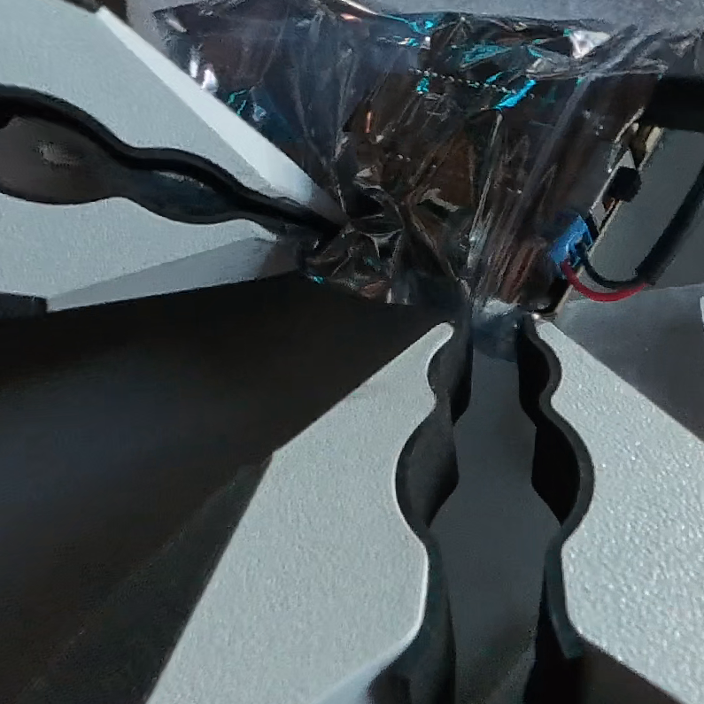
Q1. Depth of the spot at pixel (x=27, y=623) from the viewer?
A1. approximately 17.3 cm

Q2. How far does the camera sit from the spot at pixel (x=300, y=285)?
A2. approximately 18.8 cm

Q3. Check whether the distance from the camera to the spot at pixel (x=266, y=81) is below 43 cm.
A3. yes

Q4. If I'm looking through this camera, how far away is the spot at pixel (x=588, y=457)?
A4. approximately 9.0 cm

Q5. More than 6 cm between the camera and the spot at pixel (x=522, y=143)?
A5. yes

